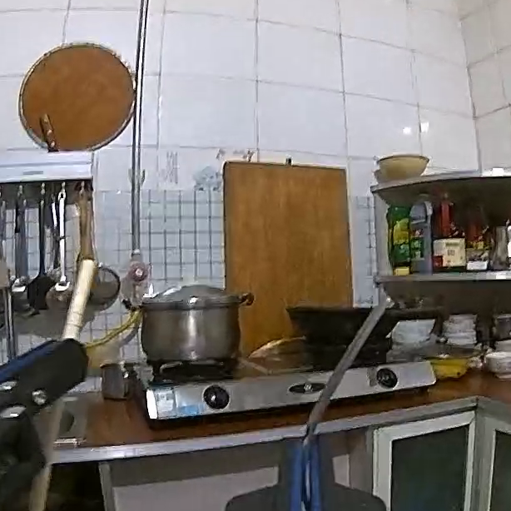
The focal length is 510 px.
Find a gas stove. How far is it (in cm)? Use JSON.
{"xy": [181, 391], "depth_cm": 103.0}
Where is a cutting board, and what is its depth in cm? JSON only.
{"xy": [288, 214], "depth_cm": 162.1}
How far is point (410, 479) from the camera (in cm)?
118.8
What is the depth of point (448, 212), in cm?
158.0
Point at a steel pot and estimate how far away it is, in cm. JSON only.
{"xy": [195, 319], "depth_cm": 114.8}
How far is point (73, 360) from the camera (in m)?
0.189
